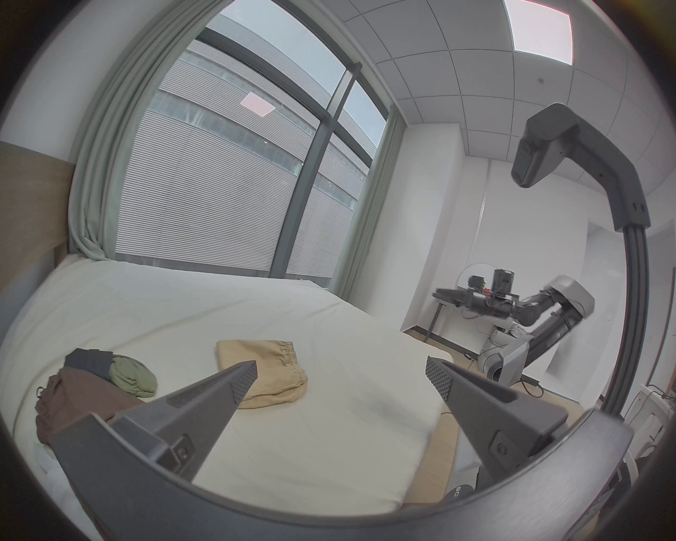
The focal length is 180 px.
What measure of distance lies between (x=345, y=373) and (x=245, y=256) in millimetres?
1257

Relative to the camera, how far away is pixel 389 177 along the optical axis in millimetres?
2211

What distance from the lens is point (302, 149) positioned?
1.493 meters

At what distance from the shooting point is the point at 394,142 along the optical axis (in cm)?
207.4

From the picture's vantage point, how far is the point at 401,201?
2.165 meters

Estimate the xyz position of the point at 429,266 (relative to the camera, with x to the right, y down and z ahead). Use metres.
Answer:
(1.133, -0.058, 2.122)

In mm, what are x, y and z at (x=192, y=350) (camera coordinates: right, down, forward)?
(-445, 244, 439)

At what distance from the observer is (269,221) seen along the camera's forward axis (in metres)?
1.514

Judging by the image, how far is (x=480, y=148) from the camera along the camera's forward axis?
6.530 feet

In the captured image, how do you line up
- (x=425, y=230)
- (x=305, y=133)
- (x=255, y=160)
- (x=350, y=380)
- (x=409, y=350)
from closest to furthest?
(x=350, y=380) → (x=409, y=350) → (x=255, y=160) → (x=305, y=133) → (x=425, y=230)

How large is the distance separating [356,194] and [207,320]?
2.034 m

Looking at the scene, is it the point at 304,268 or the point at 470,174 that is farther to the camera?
the point at 470,174

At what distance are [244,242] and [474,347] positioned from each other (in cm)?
309.4

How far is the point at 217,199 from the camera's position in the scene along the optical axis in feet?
3.692

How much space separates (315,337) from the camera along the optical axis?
2.693 feet

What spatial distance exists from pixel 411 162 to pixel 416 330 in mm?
2392

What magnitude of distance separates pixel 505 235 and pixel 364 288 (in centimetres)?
217.8

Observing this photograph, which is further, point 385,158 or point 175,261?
point 385,158

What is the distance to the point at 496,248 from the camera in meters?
2.068

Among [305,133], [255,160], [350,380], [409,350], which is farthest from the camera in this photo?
[305,133]

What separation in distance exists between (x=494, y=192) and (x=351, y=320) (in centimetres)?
284.5

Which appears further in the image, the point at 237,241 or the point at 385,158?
the point at 385,158

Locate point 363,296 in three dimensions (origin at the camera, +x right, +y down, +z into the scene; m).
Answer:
(0.327, 0.326, 2.337)
